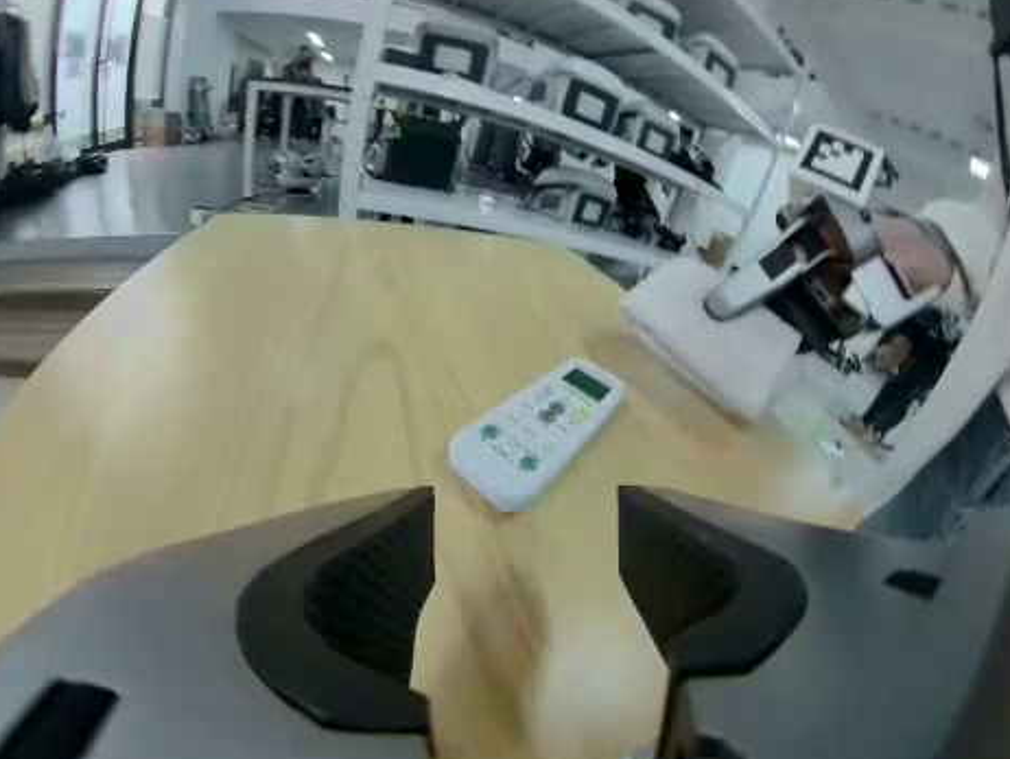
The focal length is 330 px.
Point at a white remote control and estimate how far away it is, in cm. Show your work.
Position in the image: (534, 431)
Opposite edges: (507, 399), (574, 459)
Apparent size = √((574 - 507)² + (459 - 399)²) = 90 px
Actual size ≈ 4.9 cm
Distance from the camera = focal length × actual size / apparent size = 330 × 4.9 / 90 = 18.0 cm
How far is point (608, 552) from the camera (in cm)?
13.7
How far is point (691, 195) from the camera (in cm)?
194.8
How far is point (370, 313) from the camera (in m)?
0.261
